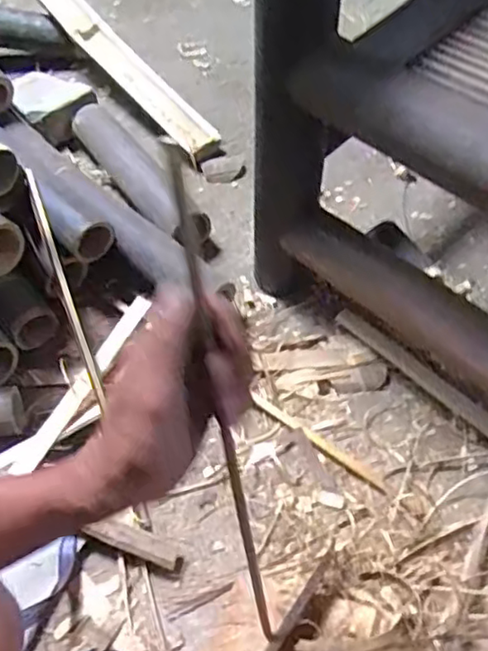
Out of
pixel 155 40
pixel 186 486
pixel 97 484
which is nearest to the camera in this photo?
pixel 97 484

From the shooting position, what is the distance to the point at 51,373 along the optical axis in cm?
79.1

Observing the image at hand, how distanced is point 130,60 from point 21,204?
448 mm

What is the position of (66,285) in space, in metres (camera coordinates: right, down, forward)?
(-0.224, -0.050, 0.809)

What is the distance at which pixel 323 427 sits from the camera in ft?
2.48

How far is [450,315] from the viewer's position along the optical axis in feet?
2.27

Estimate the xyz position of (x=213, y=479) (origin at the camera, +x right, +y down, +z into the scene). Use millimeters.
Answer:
(-34, 171, 716)

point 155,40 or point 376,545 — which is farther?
point 155,40

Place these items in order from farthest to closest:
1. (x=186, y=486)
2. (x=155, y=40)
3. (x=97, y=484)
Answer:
1. (x=155, y=40)
2. (x=186, y=486)
3. (x=97, y=484)

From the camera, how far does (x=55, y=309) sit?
2.620 feet

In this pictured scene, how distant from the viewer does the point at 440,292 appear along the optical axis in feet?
2.32

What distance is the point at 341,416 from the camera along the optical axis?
763 mm

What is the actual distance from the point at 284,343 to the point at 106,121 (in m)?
0.48

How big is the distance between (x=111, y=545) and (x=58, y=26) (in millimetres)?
893

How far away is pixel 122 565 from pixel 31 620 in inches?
4.11

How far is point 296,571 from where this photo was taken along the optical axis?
2.148 feet

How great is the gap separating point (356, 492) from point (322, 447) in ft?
0.20

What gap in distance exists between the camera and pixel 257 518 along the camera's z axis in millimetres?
687

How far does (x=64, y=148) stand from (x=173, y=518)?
616mm

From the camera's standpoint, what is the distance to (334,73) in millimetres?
607

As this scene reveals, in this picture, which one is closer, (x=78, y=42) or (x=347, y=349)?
(x=347, y=349)

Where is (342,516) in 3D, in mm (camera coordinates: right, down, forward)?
(103, 203, 692)

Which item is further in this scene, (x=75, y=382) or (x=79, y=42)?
(x=79, y=42)
